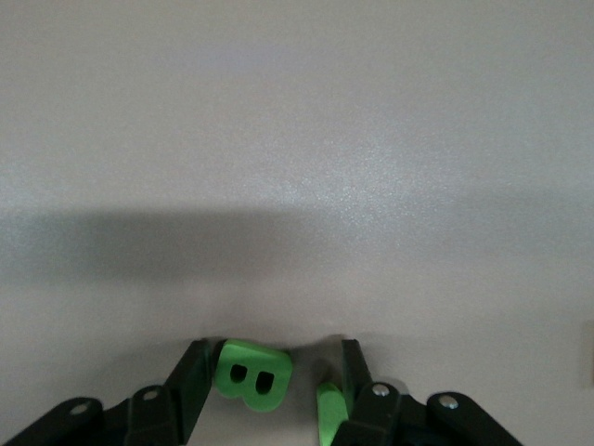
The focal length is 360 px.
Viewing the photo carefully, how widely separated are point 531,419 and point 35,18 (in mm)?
281

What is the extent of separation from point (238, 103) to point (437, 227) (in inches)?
4.08

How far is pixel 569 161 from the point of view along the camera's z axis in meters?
0.17

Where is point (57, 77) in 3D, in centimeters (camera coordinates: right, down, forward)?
(-10.0, -6.1, 14.7)

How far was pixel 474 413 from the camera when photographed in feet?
0.33

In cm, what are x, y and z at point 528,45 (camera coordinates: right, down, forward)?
(10.6, -8.2, 16.4)

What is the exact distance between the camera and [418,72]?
160mm

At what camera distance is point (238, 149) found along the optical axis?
0.15 m

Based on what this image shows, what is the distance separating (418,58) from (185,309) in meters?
0.15

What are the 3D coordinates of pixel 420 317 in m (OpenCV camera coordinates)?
(0.055, 0.042, 0.163)

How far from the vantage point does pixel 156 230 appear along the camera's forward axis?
152 mm

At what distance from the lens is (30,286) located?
148 mm

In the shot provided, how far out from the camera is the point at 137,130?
5.92 inches

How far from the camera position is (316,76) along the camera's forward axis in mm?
156

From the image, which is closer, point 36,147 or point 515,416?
point 36,147

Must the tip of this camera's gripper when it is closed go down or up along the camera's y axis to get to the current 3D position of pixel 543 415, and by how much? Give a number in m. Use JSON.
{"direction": "down", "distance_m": 0.031}

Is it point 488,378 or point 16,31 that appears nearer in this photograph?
point 16,31

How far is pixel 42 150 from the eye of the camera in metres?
0.15

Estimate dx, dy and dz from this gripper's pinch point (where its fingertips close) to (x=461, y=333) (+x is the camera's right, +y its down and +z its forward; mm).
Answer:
(86, -10, 1)

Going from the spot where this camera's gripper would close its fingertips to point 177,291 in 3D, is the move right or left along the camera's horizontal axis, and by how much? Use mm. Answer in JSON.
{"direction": "left", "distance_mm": 41}

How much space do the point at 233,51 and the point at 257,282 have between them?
0.10 m

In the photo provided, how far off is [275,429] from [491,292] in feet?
0.38

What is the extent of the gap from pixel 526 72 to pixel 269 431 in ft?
0.66

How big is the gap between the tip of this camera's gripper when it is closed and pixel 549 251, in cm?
13.7
